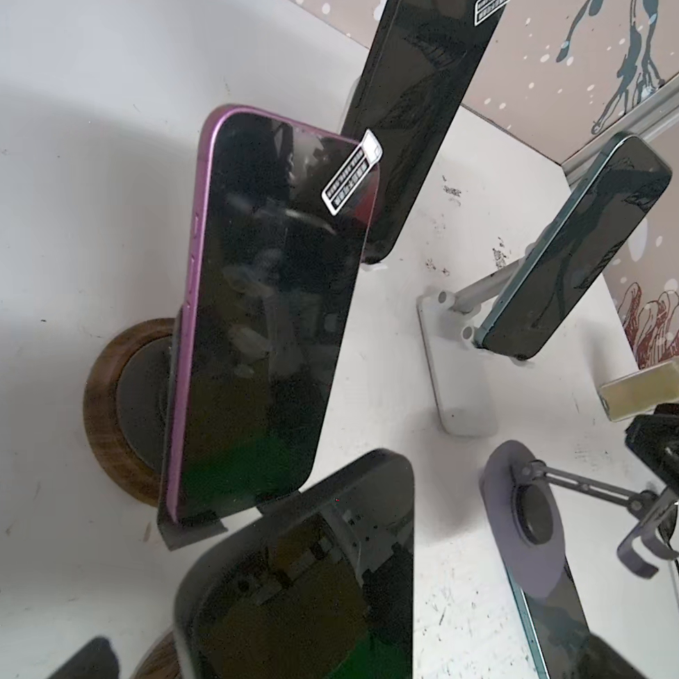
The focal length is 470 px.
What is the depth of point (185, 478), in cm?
17.8
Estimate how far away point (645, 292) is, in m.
0.718
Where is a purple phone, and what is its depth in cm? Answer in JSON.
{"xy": [277, 250], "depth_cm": 16.1}
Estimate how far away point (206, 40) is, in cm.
34.3
